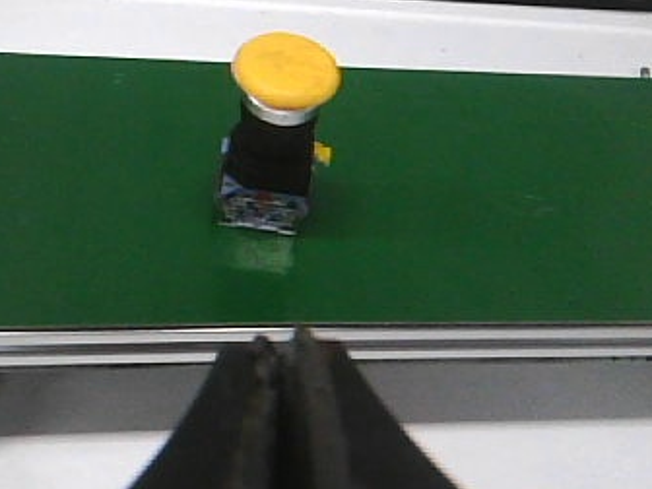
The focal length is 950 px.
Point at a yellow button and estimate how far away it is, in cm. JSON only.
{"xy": [288, 72], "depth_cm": 32.2}
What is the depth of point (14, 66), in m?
0.419
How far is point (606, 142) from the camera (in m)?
0.439
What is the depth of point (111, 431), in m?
0.383
